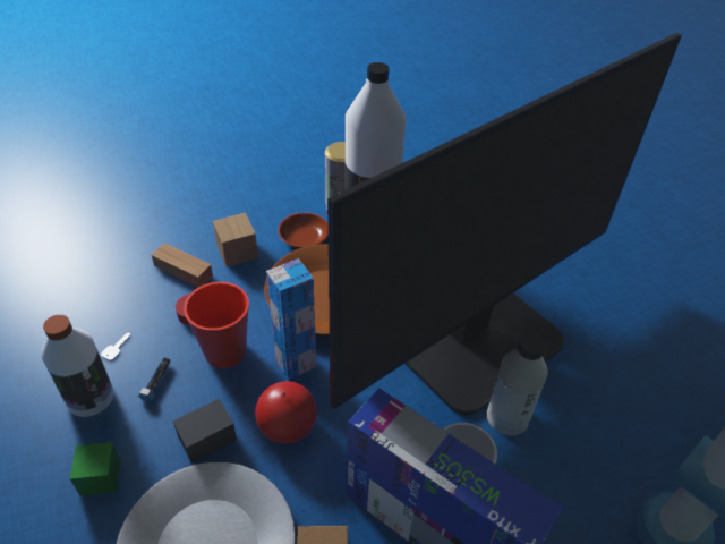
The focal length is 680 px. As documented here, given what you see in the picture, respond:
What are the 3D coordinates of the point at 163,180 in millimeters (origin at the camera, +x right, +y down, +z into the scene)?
(-363, -166, 1237)

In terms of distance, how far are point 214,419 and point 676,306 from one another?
71.8 cm

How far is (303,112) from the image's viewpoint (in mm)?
1404

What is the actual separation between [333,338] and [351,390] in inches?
4.83

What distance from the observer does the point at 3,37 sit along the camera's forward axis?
1589mm

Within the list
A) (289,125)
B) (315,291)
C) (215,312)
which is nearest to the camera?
(215,312)

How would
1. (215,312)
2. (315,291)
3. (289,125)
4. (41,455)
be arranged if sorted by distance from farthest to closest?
(289,125) > (315,291) > (215,312) > (41,455)

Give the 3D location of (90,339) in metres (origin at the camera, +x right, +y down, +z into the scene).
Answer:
(-0.338, 0.084, 0.841)

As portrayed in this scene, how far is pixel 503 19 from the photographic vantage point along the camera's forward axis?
5.652 feet

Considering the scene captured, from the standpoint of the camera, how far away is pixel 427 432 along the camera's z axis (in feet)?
2.299

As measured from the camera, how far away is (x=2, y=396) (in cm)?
91.1

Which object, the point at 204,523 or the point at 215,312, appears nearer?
the point at 204,523

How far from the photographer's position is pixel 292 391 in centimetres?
84.5

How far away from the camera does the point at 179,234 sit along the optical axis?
3.740 feet

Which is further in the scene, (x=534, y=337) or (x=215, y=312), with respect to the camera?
(x=215, y=312)

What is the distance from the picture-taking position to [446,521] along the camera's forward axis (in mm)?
695

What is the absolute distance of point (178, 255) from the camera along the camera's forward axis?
3.503 ft

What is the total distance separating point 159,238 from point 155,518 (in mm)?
494

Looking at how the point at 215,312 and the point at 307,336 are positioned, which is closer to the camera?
the point at 307,336

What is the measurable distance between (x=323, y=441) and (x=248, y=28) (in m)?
1.146

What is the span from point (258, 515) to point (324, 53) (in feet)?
3.651

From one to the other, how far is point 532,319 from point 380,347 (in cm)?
32.1

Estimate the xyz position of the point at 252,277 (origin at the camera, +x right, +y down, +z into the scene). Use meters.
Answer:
(-0.175, 0.008, 1.075)
